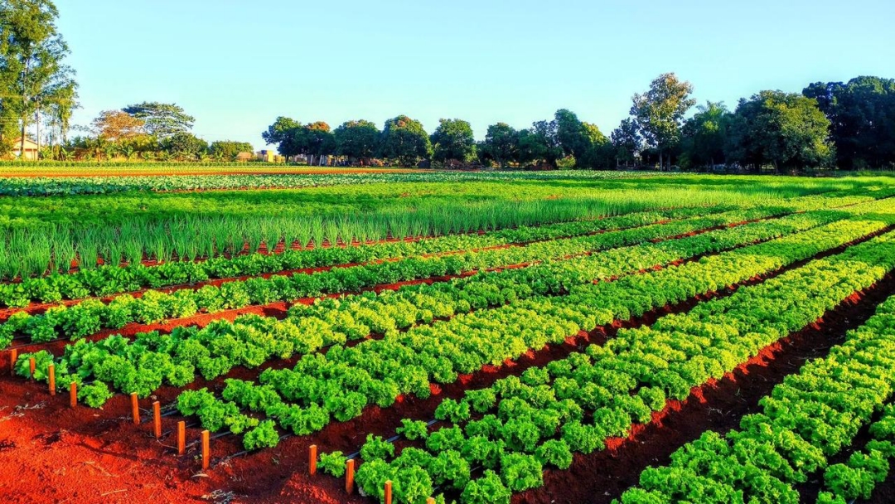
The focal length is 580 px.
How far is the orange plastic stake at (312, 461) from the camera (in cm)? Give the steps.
Edge pixels: (313, 444), (312, 475)
Actual span ≈ 27.4 cm
Apparent span = √((313 − 312)² + (475 − 444)²) = 31 px
Depth = focal length × actual span ÷ apparent span = 580 × 27.4 ÷ 31 = 512.6 cm
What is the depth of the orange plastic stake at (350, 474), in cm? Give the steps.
Edge pixels: (350, 458), (348, 494)
Actual span ≈ 29.7 cm
Apparent span = √((350 − 348)² + (494 − 458)²) = 36 px
Depth = focal length × actual span ÷ apparent span = 580 × 29.7 ÷ 36 = 478.5 cm
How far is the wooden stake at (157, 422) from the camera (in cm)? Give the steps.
Edge pixels: (156, 400), (158, 438)
Actual span ≈ 37.7 cm
Apparent span = √((158 − 156)² + (438 − 400)²) = 38 px
Depth = focal length × actual span ÷ apparent span = 580 × 37.7 ÷ 38 = 575.4 cm
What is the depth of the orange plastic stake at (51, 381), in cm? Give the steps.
Edge pixels: (50, 364), (52, 395)
Actual span ≈ 35.5 cm
Apparent span = √((52 − 50)² + (395 − 364)²) = 31 px
Depth = focal length × actual span ÷ apparent span = 580 × 35.5 ÷ 31 = 664.2 cm
